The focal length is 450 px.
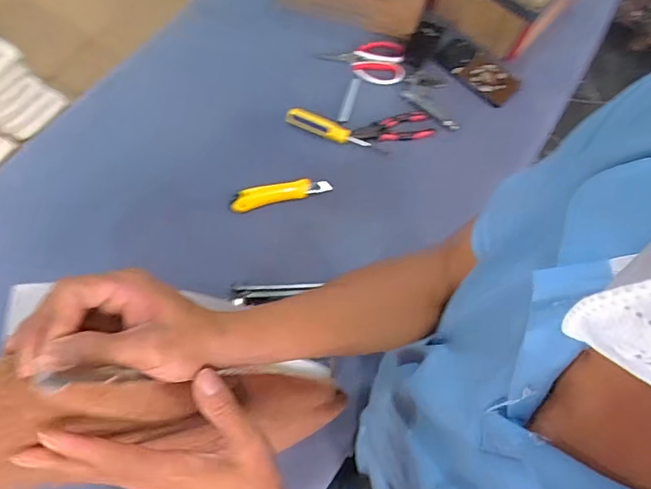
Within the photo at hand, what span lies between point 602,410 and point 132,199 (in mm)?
744

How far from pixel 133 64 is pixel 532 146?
0.759 metres

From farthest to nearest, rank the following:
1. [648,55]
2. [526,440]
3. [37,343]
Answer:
1. [648,55]
2. [37,343]
3. [526,440]

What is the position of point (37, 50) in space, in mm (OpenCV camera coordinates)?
(-1143, -771, 1783)

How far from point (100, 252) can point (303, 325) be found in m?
0.539

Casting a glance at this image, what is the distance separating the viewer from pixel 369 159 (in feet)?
2.622

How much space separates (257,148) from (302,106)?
0.416 feet

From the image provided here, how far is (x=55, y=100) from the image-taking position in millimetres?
1553

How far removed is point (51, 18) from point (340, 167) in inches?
63.12

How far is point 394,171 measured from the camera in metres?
0.801

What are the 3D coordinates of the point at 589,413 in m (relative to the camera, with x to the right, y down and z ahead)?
(0.134, 0.086, 0.228)

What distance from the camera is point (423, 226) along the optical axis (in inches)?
31.97

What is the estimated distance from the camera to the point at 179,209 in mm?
785

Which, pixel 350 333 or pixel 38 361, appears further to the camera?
pixel 350 333

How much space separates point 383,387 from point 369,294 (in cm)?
16.1

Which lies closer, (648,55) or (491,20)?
(491,20)

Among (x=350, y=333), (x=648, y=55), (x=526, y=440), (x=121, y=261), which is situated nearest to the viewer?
(x=526, y=440)

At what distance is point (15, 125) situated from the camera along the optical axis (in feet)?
4.848

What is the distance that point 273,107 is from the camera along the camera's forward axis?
85.4 cm

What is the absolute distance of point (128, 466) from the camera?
0.941 feet

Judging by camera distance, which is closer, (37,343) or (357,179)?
(37,343)

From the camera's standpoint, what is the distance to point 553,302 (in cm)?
23.8

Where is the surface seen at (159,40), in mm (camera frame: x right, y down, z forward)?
(-323, -398, 877)
